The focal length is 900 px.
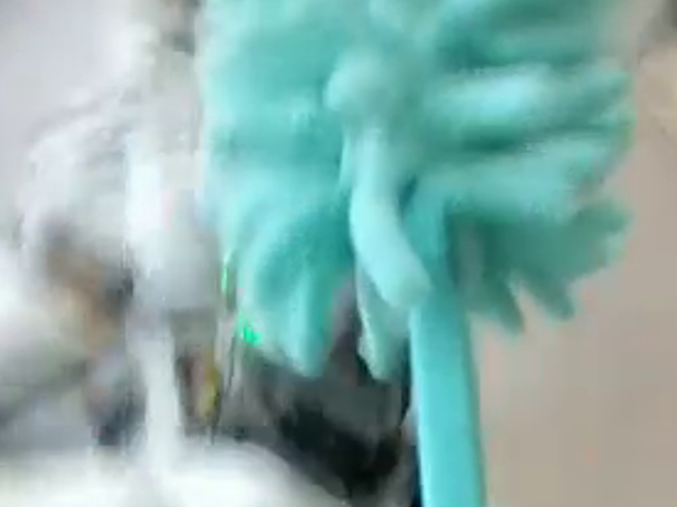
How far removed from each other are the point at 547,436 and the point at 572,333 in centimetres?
14.3

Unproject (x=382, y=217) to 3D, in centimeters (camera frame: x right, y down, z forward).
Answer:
(0.7, -0.6, 13.6)

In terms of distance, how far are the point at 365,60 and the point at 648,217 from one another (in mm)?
954

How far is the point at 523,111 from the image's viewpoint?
0.138 m

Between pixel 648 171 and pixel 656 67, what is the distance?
0.228 metres

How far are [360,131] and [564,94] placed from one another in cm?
3.3

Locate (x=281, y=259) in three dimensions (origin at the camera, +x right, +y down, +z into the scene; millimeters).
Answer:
(-10, 1, 155)

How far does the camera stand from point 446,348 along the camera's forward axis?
0.139m

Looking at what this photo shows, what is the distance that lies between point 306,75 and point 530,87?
3.7 centimetres

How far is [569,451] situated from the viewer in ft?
2.873

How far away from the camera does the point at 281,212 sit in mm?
152

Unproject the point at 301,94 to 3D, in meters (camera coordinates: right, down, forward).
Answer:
(-0.006, -0.027, 0.150)

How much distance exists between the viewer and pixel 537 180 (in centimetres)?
13.8

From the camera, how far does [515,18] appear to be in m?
0.144

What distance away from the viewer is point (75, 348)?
100.1 centimetres

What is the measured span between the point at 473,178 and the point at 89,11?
254.02 inches

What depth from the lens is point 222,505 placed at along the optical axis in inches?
33.45

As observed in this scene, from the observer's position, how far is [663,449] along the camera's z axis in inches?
29.77
